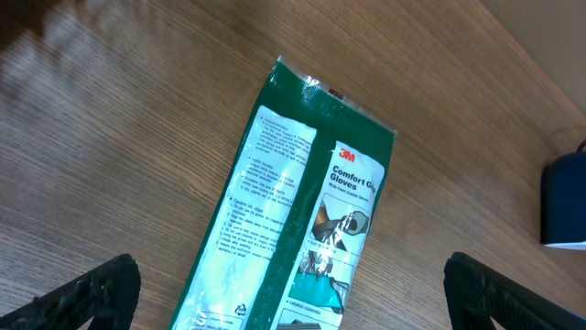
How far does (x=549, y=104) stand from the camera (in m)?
0.407

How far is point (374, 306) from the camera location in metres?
0.269

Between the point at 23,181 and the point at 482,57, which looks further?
the point at 482,57

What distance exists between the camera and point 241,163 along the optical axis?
8.96 inches

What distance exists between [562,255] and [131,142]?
512mm

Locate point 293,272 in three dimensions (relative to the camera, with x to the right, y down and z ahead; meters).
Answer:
(0.000, 0.081, 0.227)

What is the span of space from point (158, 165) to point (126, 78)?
0.218 feet

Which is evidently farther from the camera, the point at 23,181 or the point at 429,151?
the point at 429,151

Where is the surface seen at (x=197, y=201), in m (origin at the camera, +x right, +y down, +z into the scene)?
(-0.072, 0.026, 0.221)

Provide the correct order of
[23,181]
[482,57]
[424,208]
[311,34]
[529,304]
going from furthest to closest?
[482,57] → [424,208] → [311,34] → [23,181] → [529,304]

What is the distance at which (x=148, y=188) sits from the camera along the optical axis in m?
0.209

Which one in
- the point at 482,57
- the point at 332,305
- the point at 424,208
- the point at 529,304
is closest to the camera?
the point at 529,304

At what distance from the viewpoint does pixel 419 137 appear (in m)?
0.310

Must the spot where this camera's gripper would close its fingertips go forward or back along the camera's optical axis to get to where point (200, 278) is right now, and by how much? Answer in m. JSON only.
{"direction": "forward", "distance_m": 0.111}

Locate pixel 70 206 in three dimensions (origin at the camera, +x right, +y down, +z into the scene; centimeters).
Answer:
(-14.5, 2.6, 19.1)

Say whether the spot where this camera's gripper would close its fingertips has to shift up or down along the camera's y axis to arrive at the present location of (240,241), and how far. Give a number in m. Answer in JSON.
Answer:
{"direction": "down", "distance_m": 0.021}

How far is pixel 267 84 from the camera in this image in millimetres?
247

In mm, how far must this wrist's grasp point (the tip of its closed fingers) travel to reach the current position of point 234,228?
130

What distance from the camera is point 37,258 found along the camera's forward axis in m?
0.182

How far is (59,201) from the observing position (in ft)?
0.620

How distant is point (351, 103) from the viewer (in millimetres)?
281

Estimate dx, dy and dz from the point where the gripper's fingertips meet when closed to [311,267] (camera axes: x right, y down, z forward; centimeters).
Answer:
(1.5, 4.5, 13.7)

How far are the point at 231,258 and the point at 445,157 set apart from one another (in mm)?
247

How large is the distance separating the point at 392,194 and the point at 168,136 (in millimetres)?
207

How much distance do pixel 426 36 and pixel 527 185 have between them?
0.228 meters

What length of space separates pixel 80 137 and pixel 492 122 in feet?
1.367

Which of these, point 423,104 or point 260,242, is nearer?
point 260,242
